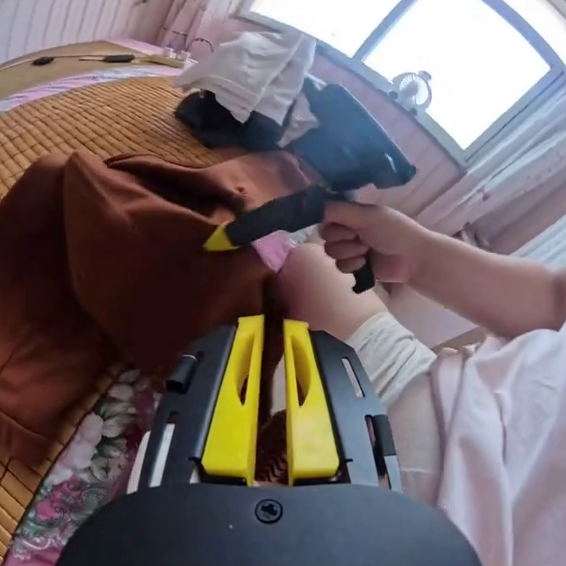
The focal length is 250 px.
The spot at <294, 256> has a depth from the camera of 486mm.
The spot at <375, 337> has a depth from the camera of 326mm.
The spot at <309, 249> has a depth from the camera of 486mm.
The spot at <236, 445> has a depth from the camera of 59mm.
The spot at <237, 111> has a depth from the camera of 536mm.
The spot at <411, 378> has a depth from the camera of 274mm.
